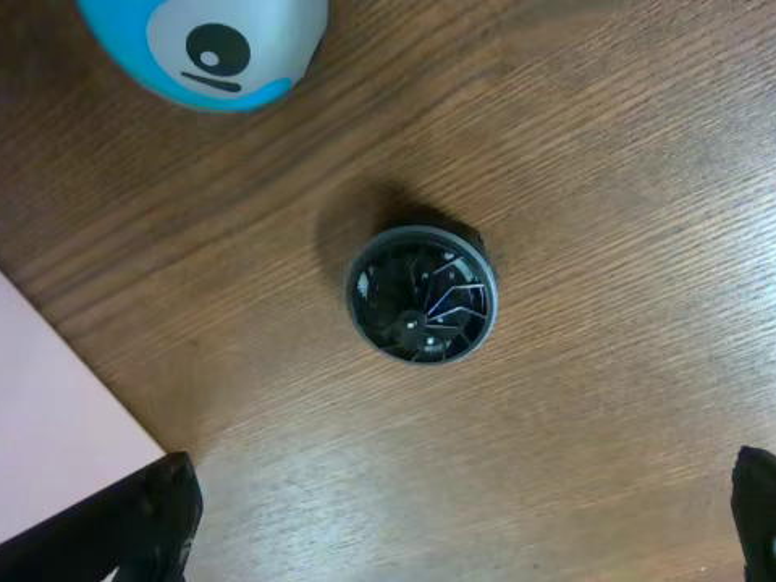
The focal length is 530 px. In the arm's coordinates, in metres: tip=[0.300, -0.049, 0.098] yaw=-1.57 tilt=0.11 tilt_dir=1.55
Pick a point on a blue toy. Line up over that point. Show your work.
Blue toy: pixel (217, 54)
Going straight down, the gripper lands at: (481, 287)
Error right in the picture ≈ -0.062 m
Error up in the picture ≈ 0.071 m
Picture right, in the arm's axes = (cos(yaw), sin(yaw)) = (cos(-1.57), sin(-1.57)) = (0.001, -1.000)
Picture up, in the arm's axes = (-sin(yaw), cos(yaw)) = (1.000, 0.001)
Move = error right · picture right + error up · picture up = -0.062 · (0.001, -1.000) + 0.071 · (1.000, 0.001) = (0.071, 0.062) m
Target = tip + move = (0.300, -0.049) + (0.071, 0.062) = (0.371, 0.013) m
Distance to move = √(0.071² + 0.062²) = 0.094 m
Lined up to begin with (within 0.02 m)? 0.094 ≥ 0.02, so no
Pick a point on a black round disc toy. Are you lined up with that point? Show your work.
Black round disc toy: pixel (421, 291)
Going straight down, the gripper lands at: (481, 287)
Error right in the picture ≈ -0.020 m
Error up in the picture ≈ -0.001 m
Picture right, in the arm's axes = (cos(yaw), sin(yaw)) = (cos(-1.57), sin(-1.57)) = (0.001, -1.000)
Picture up, in the arm's axes = (-sin(yaw), cos(yaw)) = (1.000, 0.001)
Move = error right · picture right + error up · picture up = -0.020 · (0.001, -1.000) + (-0.001) · (1.000, 0.001) = (-0.001, 0.020) m
Target = tip + move = (0.300, -0.049) + (-0.001, 0.020) = (0.299, -0.029) m
Distance to move = √((-0.001)² + 0.020²) = 0.02002 m
Lined up (within 0.02 m)? 0.02002 ≥ 0.02, so no
